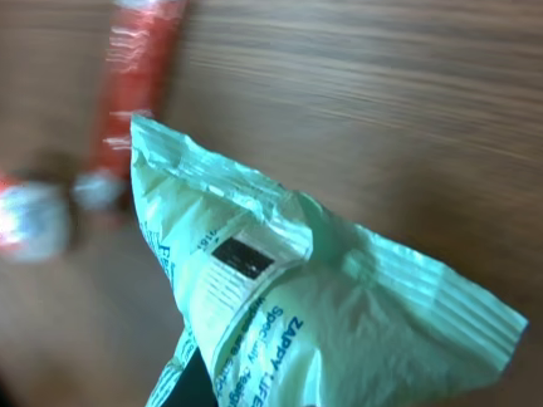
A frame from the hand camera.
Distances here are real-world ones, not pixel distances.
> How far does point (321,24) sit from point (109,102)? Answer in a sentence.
It comes to 12.3 centimetres.
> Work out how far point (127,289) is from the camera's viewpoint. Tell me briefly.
23.9 centimetres.
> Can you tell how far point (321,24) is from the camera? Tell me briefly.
About 14.2 centimetres from the camera.
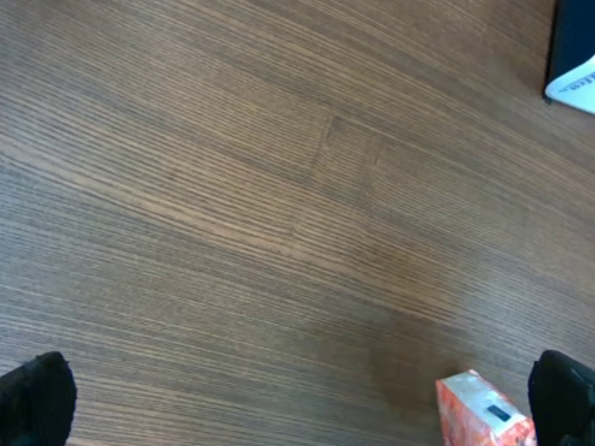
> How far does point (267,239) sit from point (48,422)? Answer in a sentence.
It comes to 19.0 centimetres.
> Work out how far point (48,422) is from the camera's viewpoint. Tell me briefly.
8.9 centimetres.
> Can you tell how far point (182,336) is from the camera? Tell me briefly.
About 25.8 centimetres from the camera.
